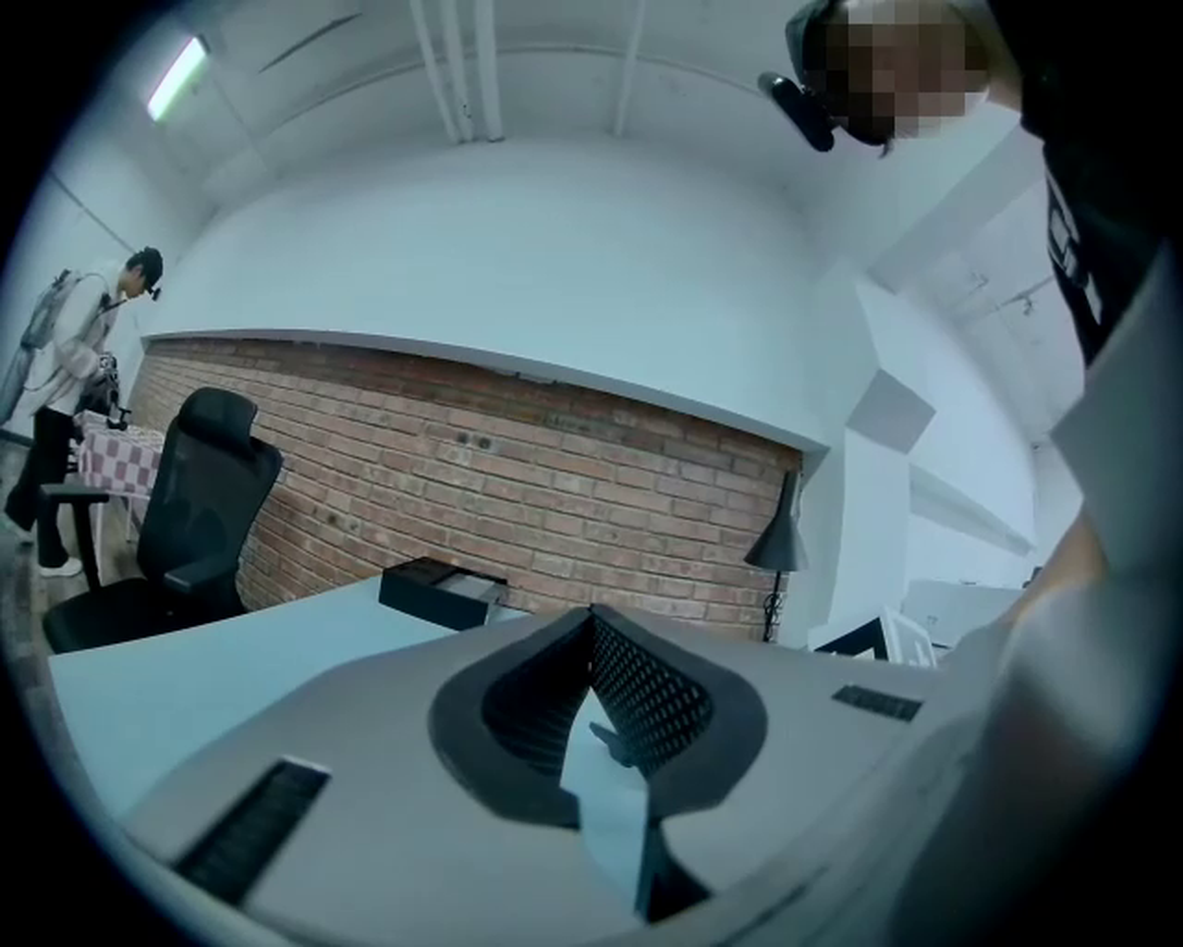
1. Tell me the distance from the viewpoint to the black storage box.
Its depth is about 50.7 cm.
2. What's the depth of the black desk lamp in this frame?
About 50.6 cm from the camera.
